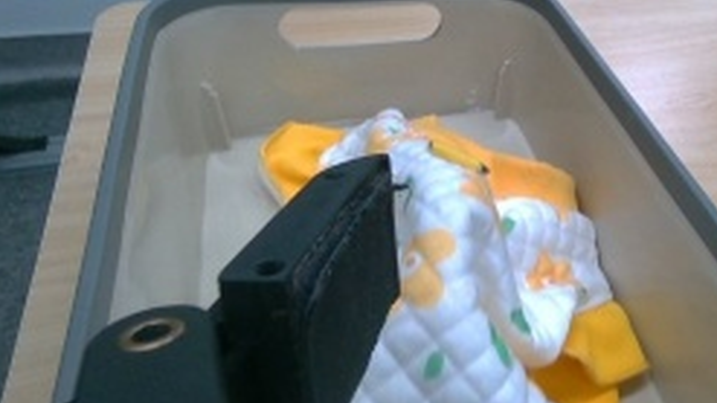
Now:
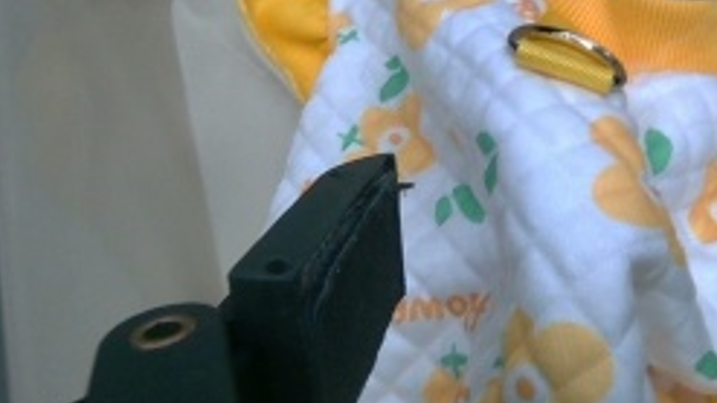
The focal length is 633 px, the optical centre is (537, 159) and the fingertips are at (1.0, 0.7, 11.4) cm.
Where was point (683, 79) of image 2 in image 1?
[529, 199]
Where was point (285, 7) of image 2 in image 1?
[289, 160]
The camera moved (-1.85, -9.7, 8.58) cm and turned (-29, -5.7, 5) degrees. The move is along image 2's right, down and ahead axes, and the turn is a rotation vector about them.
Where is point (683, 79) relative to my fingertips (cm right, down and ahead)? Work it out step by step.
Match in image 1: (529, 199)
Lens distortion: small
Corrected for the turn = (529, 199) rotated by (29, 5.7, -5) degrees = (585, -144)
Parallax in y = -144 − 79 = -223 px
Pixels from centre = -144 − 159 = -303 px
Depth = (focal length × move down − pixels from centre × move ahead) ÷ parallax = (633 × (-9.7) − (-303) × 8.58) ÷ (-223) = (-6140.1 − (-2599.74)) ÷ (-223) = -3540.36 ÷ (-223) = 15.9 cm
Right of the camera = (x − centre x) × depth ÷ focal length = (683 − 537) × 15.9 ÷ 633 = 3.7 cm
Down from the camera = (y − centre y) × depth ÷ focal length = (79 − 159) × 15.9 ÷ 633 = -2.0 cm
From the fingertips = (right, down, depth) − fingertips = (3.7, -2.0, 15.9) − (1.0, 0.7, 11.4) = (2.7, -2.7, 4.5) cm
Would closing now pinch that exact spot? no
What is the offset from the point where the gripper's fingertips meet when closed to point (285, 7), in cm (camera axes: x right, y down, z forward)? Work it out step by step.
Match in image 1: (289, 160)
Lens distortion: small
Corrected for the turn = (289, 160) rotated by (29, 5.7, -5) degrees = (320, -161)
Parallax in y = -161 − 7 = -168 px
Pixels from centre = -161 − 159 = -320 px
Depth = (focal length × move down − pixels from centre × move ahead) ÷ parallax = (633 × (-9.7) − (-320) × 8.58) ÷ (-168) = (-6140.1 − (-2745.6)) ÷ (-168) = -3394.5 ÷ (-168) = 20.2 cm
Right of the camera = (x − centre x) × depth ÷ focal length = (285 − 537) × 20.2 ÷ 633 = -8.0 cm
Down from the camera = (y − centre y) × depth ÷ focal length = (7 − 159) × 20.2 ÷ 633 = -4.9 cm
From the fingertips = (right, down, depth) − fingertips = (-8.0, -4.9, 20.2) − (1.0, 0.7, 11.4) = (-9.0, -5.6, 8.8) cm
Would closing now pinch that exact spot? no
